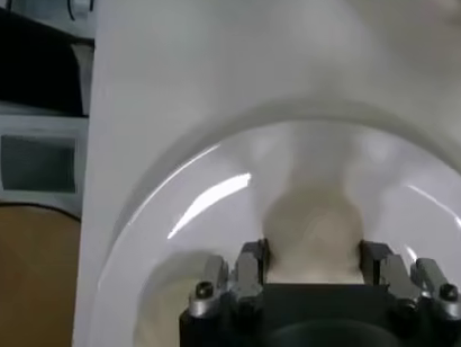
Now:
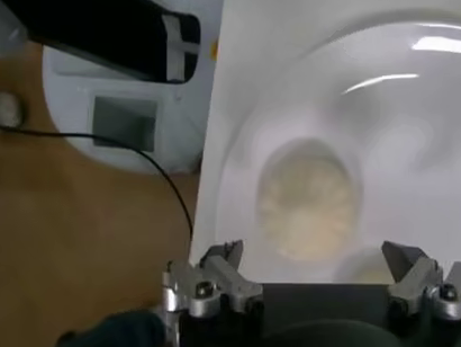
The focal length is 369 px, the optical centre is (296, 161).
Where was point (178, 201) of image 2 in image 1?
hidden
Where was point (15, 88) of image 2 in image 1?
out of view
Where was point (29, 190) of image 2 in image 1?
out of view
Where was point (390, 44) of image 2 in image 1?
[278, 145]
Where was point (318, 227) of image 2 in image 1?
out of view
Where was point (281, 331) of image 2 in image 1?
on the gripper
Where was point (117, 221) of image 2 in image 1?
[46, 261]
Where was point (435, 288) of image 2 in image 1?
on the gripper
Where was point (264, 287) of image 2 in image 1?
on the gripper
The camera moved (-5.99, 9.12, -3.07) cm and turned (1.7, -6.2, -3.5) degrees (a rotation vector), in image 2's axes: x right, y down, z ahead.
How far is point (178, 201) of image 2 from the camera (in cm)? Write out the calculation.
Same point in image 1: hidden, so can't triangulate
Depth ≈ 112.1 cm
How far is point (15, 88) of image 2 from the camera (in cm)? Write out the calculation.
Same point in image 1: out of view, so can't triangulate
Depth ≈ 125.7 cm
